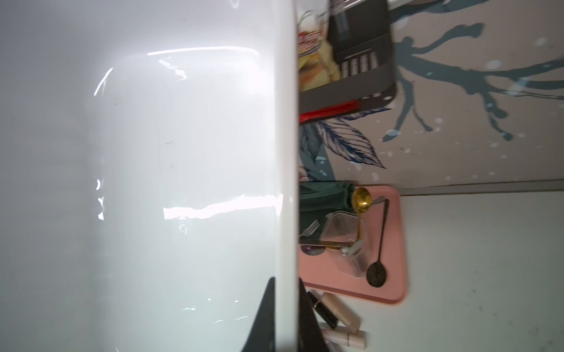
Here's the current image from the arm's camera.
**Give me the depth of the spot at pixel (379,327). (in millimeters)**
It's 368 mm away.

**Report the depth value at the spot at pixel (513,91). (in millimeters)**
355 mm from the camera.

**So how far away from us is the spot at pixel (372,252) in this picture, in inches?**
Depth: 17.7 in.

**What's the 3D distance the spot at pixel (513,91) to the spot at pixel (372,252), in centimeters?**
Estimated: 38.4 cm.

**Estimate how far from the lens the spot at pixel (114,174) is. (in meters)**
Roughly 0.137 m.

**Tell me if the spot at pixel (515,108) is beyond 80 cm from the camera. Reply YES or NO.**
NO

